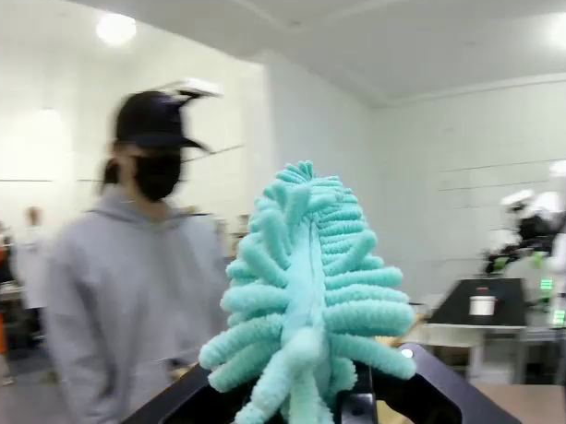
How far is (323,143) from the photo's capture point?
2.621 metres

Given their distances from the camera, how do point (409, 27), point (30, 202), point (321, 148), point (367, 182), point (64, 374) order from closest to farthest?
point (64, 374) → point (409, 27) → point (321, 148) → point (367, 182) → point (30, 202)

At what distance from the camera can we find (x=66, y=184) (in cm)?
486.9

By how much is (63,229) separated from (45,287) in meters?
0.124

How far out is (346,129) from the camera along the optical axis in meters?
2.975

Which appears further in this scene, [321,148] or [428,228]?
[428,228]

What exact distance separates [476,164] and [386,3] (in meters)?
2.096

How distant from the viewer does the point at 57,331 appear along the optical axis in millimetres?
525

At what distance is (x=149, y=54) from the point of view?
533.2 cm

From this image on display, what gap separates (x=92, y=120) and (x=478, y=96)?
19.479ft

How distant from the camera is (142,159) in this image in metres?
0.574

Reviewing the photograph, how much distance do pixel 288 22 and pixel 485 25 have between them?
134.8 cm

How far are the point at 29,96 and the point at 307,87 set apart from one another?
482.0 cm

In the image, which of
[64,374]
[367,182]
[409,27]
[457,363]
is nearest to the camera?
[64,374]

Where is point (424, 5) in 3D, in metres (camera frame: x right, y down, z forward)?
(0.824, -1.209, 1.577)

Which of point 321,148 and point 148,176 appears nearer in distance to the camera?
point 148,176

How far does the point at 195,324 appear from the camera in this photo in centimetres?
67.6

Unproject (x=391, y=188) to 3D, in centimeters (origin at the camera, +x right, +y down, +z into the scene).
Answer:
(119.2, -26.1, 356.9)

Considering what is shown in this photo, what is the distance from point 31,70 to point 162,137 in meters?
5.854

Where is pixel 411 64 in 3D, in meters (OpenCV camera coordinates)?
(1.063, -1.231, 2.457)

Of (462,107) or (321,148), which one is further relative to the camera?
(462,107)

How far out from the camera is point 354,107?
315.8 centimetres

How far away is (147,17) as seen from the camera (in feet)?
4.367
